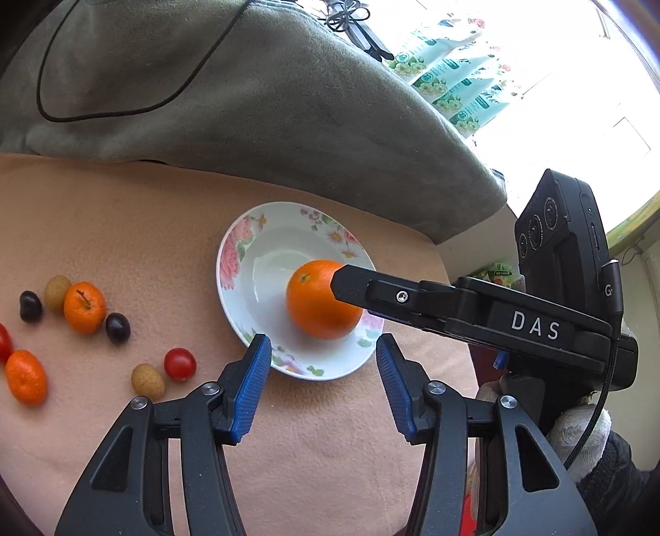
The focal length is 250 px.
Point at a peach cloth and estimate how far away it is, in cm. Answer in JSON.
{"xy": [324, 464], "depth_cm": 18.3}
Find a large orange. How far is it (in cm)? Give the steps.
Position in the image: (324, 317)
Endpoints: (304, 264), (337, 338)
Size in the image = sqrt((337 - 304)^2 + (338 - 264)^2) = 81 px
Real size: about 6.4 cm
Depth = focal length * real size / size in the image = 250 * 6.4 / 81 = 19.8 cm
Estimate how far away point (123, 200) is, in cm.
18.0
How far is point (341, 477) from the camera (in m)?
0.183
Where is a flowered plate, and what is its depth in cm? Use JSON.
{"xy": [273, 239], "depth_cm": 25.1}
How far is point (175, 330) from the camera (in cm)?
17.3
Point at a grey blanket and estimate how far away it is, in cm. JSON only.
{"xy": [287, 105], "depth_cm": 17.7}
